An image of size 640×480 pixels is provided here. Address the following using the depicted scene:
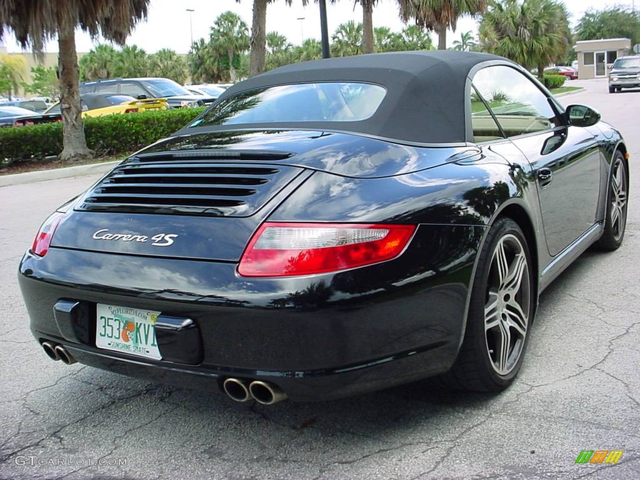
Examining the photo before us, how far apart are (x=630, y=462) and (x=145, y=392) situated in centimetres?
202

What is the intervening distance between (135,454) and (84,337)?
0.48 metres

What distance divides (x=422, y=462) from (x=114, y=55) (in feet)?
173

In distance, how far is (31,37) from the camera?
1327 centimetres

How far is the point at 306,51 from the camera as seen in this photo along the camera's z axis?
201 feet

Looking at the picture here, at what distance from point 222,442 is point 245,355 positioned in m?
0.55

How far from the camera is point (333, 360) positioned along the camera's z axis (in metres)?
2.32

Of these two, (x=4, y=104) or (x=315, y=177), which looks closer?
(x=315, y=177)

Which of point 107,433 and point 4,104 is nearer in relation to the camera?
point 107,433

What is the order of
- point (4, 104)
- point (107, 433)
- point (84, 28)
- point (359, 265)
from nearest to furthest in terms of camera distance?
point (359, 265) < point (107, 433) < point (84, 28) < point (4, 104)

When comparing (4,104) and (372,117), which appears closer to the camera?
(372,117)

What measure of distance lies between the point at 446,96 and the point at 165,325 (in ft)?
5.58

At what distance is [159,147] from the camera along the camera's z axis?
3.29 meters

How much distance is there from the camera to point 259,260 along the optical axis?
92.3 inches

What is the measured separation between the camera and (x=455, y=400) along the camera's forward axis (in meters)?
2.96

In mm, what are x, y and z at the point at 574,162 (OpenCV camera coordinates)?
(1456, -442, 4016)

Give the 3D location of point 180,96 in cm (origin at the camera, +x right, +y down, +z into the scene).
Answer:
(-382, -392, 1914)

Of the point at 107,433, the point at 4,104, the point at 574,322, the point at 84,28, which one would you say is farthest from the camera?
the point at 4,104

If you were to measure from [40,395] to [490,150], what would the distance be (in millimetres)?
2359

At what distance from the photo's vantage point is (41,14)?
43.0ft

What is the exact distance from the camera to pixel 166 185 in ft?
9.16

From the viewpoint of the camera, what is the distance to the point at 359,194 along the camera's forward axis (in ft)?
8.20

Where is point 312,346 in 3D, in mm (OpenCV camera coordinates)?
(-26, 349, 2297)
